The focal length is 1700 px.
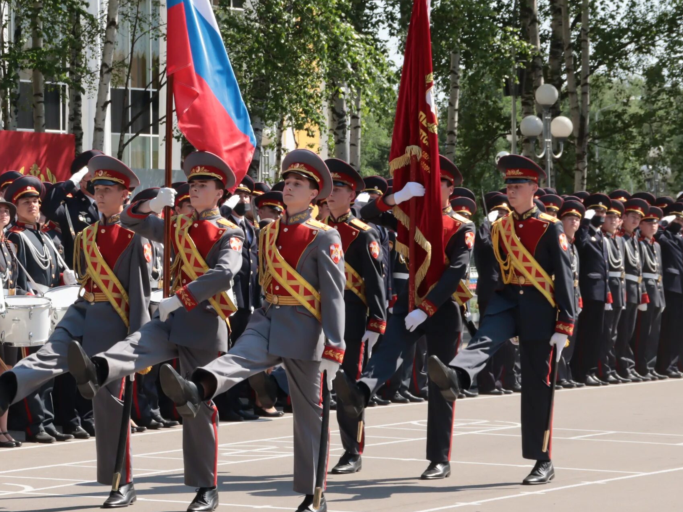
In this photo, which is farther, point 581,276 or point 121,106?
point 121,106

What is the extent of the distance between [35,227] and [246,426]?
2.76 metres

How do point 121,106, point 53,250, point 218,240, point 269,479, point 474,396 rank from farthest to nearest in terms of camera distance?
point 121,106
point 474,396
point 53,250
point 269,479
point 218,240

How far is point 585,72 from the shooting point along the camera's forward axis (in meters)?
40.8

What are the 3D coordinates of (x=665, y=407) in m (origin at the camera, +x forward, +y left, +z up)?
(17.84, -3.35, -1.56)

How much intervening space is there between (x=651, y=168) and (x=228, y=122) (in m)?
43.7

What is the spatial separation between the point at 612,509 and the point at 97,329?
11.1 ft

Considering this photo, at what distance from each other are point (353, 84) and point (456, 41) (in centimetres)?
812

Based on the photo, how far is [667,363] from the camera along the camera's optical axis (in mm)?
22723

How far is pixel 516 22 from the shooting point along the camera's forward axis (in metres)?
41.5

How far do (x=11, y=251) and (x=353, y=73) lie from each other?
15.7 meters

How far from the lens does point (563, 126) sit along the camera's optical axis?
95.3ft

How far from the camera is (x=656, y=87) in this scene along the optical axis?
44.1 m

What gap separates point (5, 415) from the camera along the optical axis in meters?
14.5

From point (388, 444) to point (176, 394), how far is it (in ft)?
17.0

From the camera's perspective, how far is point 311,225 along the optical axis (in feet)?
33.6

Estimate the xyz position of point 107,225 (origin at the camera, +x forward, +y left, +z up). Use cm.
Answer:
(1080, 150, 19)

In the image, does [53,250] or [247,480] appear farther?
[53,250]

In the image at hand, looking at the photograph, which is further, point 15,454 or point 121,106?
point 121,106

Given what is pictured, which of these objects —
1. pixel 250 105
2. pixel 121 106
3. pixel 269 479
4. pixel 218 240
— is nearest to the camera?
pixel 218 240

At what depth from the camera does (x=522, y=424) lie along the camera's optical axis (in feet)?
39.2

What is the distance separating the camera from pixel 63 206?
1650cm

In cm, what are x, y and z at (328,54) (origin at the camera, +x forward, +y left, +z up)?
(2908, 22, 346)
